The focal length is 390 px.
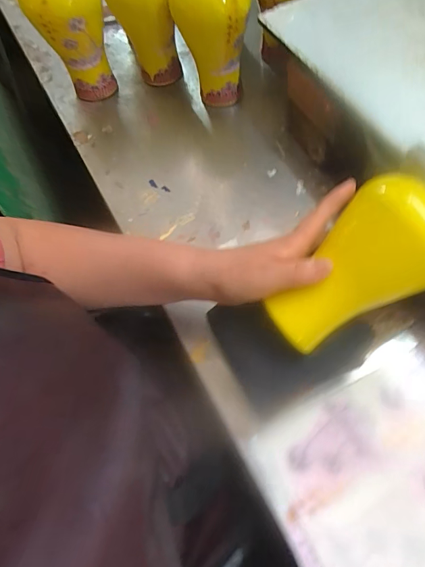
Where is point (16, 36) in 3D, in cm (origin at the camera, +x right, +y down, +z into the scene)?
(-34.6, -44.0, 71.8)

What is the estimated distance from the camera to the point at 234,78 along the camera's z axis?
0.584 metres

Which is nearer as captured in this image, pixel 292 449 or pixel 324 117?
pixel 292 449

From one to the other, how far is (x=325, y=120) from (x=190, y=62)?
319 millimetres

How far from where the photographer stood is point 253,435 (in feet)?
1.299

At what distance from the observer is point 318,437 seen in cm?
38.2

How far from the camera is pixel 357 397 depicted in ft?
1.292

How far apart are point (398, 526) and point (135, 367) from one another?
28.0cm

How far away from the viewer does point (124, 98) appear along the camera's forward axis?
0.643 m

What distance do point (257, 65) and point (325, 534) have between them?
66.6 cm

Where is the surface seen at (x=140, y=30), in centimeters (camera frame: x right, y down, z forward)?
(-10.0, -35.7, 55.3)

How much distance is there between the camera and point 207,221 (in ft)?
1.735

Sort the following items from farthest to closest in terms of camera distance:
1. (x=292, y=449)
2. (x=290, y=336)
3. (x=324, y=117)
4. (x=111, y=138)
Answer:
(x=111, y=138)
(x=324, y=117)
(x=292, y=449)
(x=290, y=336)

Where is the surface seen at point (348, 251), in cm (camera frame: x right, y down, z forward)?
(11.9, -2.8, 32.6)

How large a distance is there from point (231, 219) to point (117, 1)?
0.318 m

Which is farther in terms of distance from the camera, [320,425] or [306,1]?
[306,1]

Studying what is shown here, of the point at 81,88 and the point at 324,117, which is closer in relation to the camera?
the point at 324,117

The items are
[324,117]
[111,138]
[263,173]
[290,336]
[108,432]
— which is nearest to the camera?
[108,432]

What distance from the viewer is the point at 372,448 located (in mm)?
374

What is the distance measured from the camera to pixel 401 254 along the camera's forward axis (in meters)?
0.315

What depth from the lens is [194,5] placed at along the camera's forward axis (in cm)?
49.3

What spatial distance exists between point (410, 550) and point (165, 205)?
1.534ft

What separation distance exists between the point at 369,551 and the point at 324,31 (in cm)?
63.5
